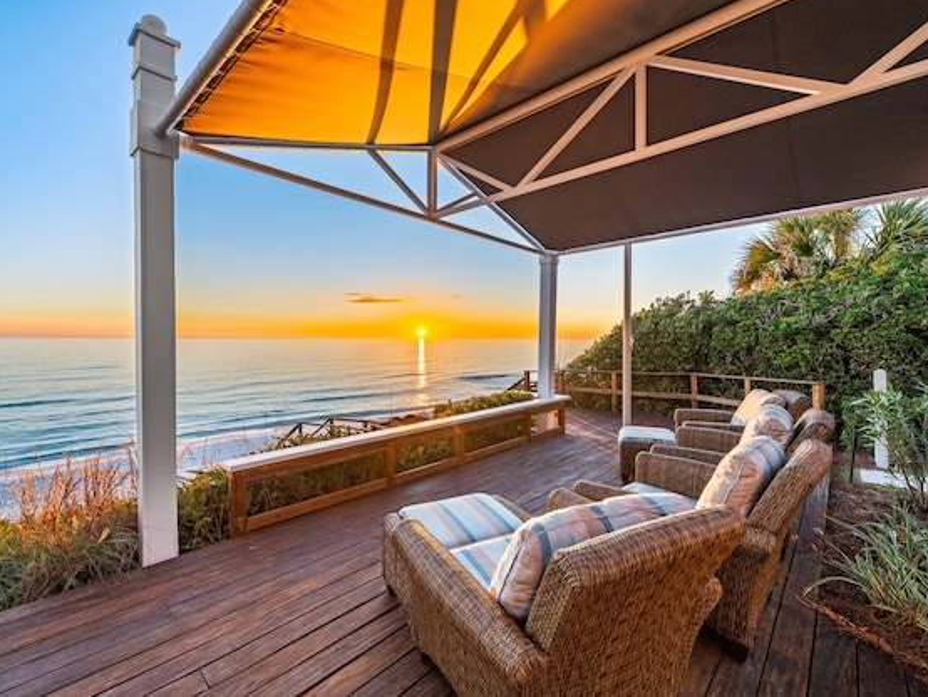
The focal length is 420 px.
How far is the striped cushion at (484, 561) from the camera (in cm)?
172.4
